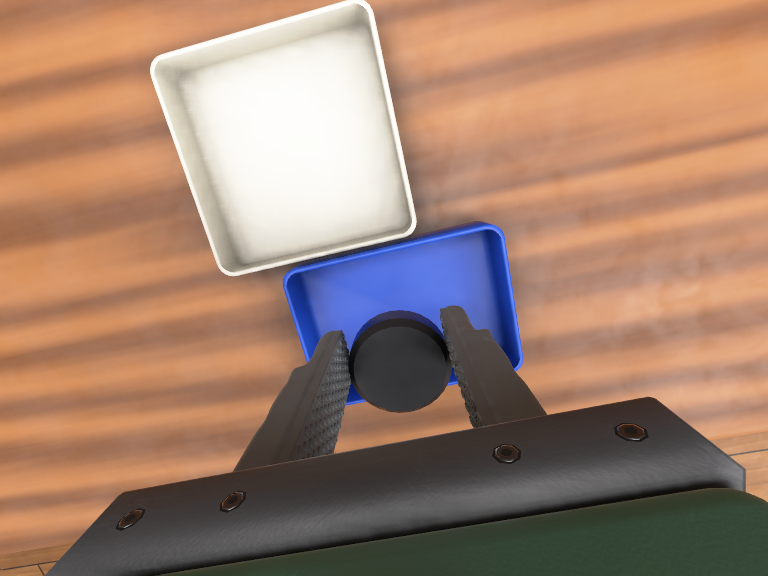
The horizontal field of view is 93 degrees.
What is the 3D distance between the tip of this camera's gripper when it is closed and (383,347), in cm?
1.6

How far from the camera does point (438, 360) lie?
0.170m

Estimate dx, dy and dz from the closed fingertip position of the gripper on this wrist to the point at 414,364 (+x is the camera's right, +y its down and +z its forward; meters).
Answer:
(0.009, 0.009, -0.013)

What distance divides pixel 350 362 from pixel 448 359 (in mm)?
47

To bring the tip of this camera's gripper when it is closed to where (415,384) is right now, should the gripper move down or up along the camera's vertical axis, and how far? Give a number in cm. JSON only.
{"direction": "down", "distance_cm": 2.0}

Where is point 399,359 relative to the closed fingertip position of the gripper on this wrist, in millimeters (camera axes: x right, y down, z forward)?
(1, 7, -14)

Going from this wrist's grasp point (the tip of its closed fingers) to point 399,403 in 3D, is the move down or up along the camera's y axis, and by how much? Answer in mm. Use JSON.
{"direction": "down", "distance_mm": 30}

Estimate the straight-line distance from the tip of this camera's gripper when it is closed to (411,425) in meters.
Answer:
0.136

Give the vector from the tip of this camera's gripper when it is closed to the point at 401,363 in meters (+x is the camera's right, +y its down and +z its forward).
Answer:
(0.002, 0.009, -0.013)

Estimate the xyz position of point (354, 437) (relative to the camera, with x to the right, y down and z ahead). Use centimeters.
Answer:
(-2.4, 12.2, 29.5)

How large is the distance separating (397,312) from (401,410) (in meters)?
0.048

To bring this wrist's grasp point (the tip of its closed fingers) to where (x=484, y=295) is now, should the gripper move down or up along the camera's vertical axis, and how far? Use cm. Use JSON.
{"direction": "up", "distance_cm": 2.1}

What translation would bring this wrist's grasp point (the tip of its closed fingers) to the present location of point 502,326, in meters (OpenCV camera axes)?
(0.079, 0.001, 0.076)

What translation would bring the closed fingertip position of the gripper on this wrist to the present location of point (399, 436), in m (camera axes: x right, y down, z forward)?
(0.007, 0.094, 0.109)

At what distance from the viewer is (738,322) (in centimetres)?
26.1

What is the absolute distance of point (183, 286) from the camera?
0.266 meters

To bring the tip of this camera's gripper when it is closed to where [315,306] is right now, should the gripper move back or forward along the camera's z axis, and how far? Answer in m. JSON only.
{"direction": "forward", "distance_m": 0.080}

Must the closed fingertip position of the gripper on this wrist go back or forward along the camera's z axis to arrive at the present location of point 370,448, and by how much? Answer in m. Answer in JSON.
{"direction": "back", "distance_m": 0.112}

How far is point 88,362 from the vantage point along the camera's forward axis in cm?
28.4

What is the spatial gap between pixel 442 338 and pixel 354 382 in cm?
4.8
